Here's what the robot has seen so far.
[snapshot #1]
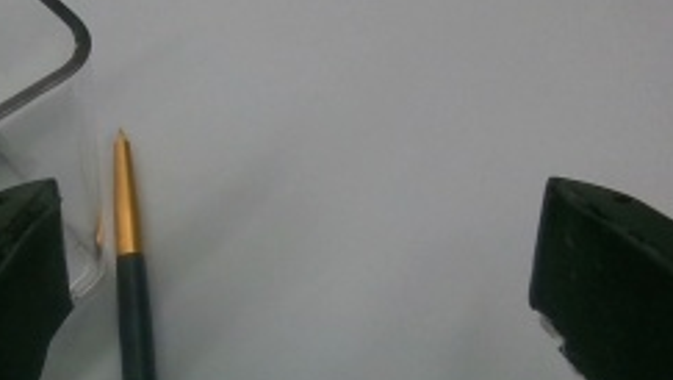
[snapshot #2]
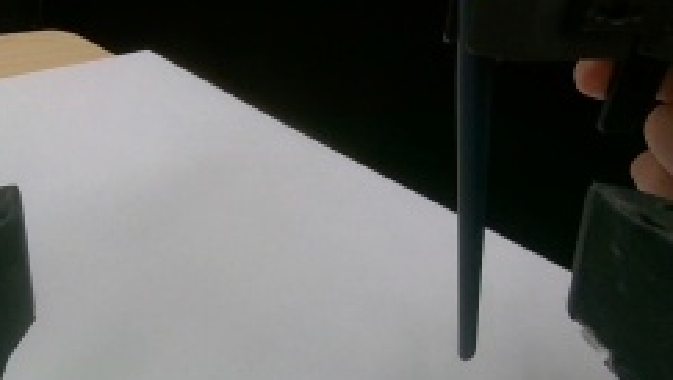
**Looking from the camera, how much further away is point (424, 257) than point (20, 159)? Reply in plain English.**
9.8 centimetres farther.

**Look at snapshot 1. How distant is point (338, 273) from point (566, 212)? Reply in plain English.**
Straight line: 8.6 centimetres.

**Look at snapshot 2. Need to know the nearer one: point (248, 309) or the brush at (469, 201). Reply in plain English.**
The brush at (469, 201) is closest.

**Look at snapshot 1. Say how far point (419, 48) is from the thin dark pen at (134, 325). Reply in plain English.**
That's roughly 14.0 centimetres.

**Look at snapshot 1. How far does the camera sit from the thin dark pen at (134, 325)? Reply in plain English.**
14.2 centimetres.

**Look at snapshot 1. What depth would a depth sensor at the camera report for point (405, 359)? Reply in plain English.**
16.4 centimetres.

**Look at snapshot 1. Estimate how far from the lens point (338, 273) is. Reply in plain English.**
Somewhere near 17.0 centimetres.

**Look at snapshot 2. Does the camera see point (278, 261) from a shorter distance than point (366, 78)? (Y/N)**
Y

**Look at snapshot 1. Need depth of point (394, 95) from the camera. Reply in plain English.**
Roughly 20.7 centimetres from the viewpoint.

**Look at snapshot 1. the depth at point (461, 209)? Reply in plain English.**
Roughly 19.2 centimetres.

